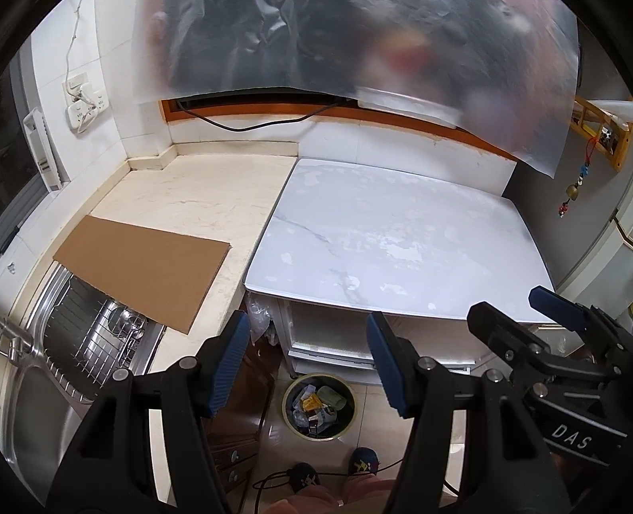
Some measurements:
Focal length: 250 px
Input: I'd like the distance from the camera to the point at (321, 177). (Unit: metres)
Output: About 0.577m from the camera.
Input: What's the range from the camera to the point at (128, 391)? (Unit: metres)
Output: I'd say 0.056m.
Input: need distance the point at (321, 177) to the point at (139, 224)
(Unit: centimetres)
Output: They're about 46.1cm apart.
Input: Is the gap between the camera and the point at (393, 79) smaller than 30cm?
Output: No.
